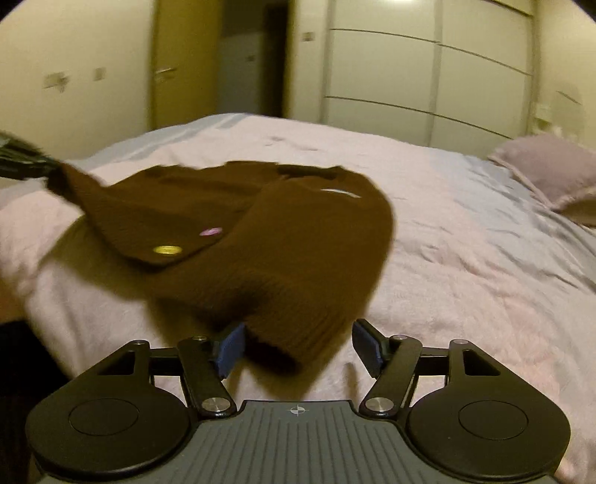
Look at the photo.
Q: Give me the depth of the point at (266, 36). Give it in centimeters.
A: 200.1
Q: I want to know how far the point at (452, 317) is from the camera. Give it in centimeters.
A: 18.9
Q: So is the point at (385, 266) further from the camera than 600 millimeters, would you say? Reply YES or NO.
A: NO.
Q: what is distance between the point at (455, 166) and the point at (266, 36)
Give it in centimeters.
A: 234.4
